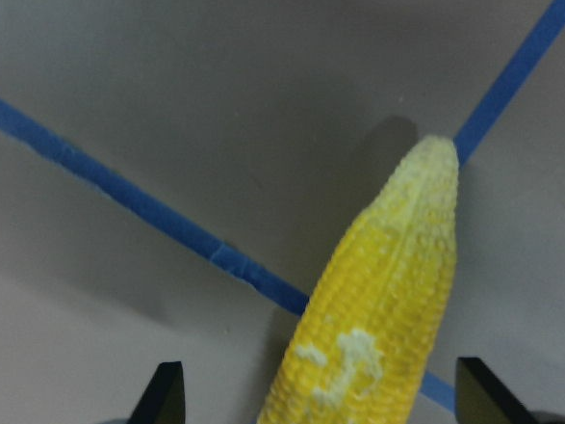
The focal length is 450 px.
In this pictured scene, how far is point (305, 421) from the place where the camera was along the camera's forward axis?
5.99 inches

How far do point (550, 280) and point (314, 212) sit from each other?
0.106 m

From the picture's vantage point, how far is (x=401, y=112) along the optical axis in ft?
0.581

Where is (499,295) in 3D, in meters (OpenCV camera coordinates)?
(0.093, 0.036, 0.192)

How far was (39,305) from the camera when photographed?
18.5cm

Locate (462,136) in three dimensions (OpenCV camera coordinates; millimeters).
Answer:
(72, -30, 180)

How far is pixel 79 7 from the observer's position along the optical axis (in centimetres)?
16.5

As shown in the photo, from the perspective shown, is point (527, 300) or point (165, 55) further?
point (527, 300)

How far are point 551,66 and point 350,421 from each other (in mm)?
154

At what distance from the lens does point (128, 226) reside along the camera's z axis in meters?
0.181

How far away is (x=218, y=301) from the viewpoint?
0.616 ft

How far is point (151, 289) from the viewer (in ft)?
0.609

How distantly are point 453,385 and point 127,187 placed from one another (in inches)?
6.47

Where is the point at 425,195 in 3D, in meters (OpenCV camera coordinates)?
(0.049, -0.006, 0.152)

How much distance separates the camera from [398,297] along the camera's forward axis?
0.475 feet

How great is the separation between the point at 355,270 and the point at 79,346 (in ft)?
0.402

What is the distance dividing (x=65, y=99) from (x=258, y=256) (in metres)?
0.097

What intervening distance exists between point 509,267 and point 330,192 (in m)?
0.084

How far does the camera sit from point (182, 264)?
0.184 m
